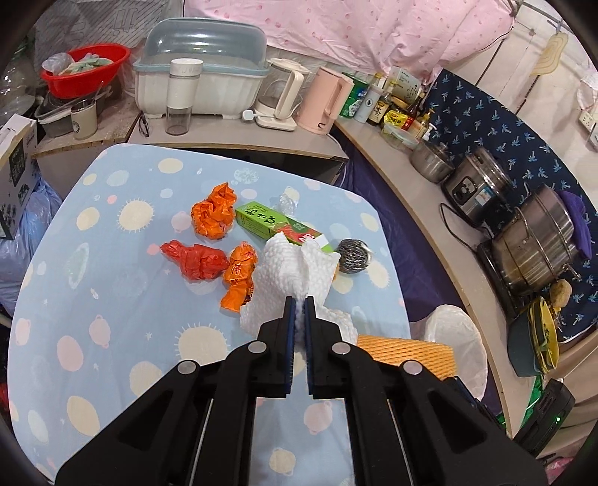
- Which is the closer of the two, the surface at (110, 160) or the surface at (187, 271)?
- Of the surface at (110, 160) and the surface at (187, 271), the one in front from the camera's view is the surface at (187, 271).
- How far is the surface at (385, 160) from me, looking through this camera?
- The camera is separated from the surface at (385, 160) by 0.720 m.
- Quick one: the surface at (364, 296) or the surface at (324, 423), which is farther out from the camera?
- Of the two, the surface at (324, 423) and the surface at (364, 296), the farther is the surface at (364, 296).
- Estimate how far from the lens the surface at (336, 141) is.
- The surface at (336, 141) has a depth from the camera of 0.792 m.
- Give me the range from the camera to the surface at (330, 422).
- Along the camera's viewing axis, the surface at (330, 422) is 0.234 m out.
